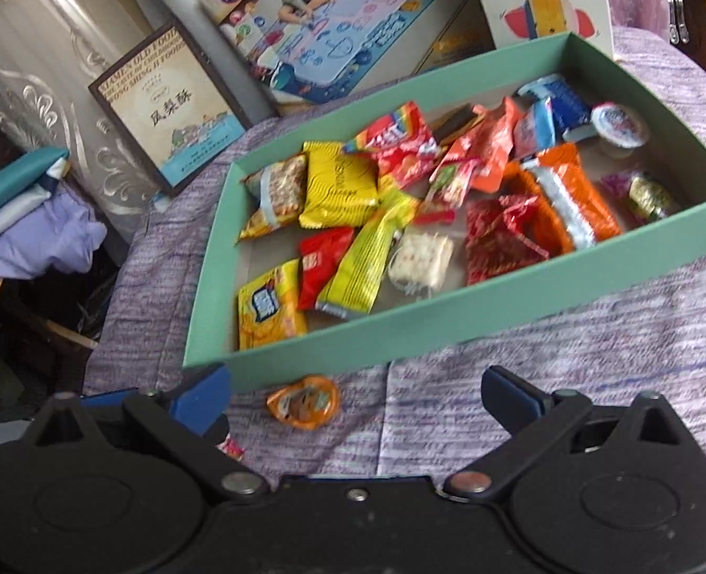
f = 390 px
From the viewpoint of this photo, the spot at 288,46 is 42 centimeters away.
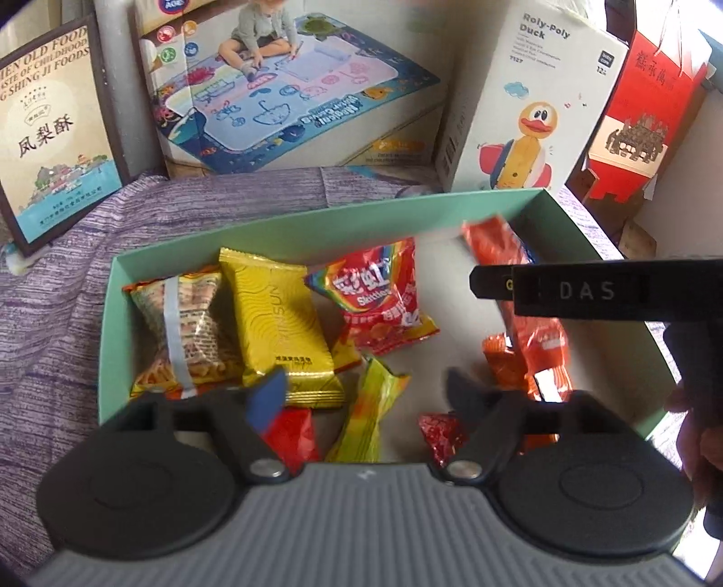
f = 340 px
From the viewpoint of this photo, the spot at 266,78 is 26 centimeters away.
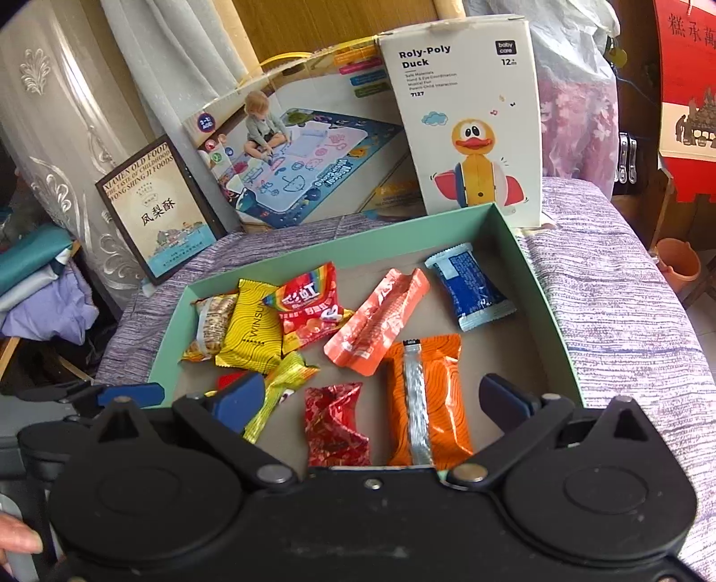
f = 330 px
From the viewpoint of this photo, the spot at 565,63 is 31 centimeters away.
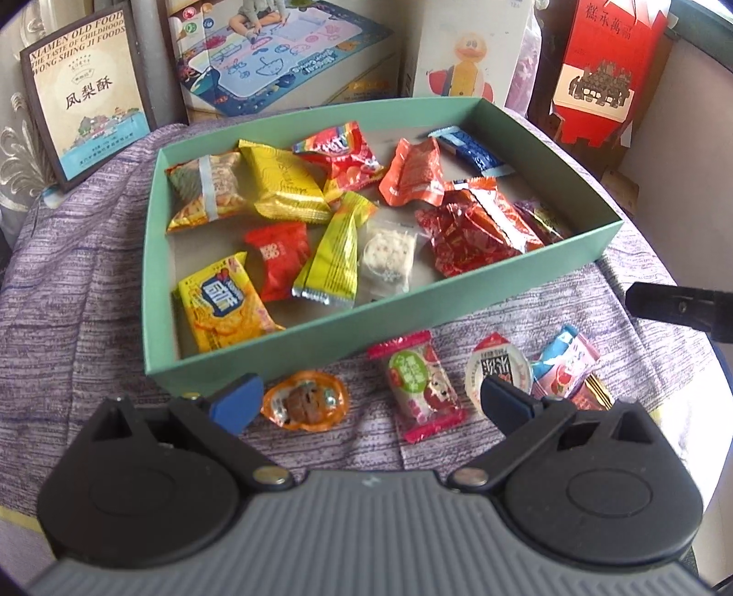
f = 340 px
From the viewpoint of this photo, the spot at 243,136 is 29 centimeters away.
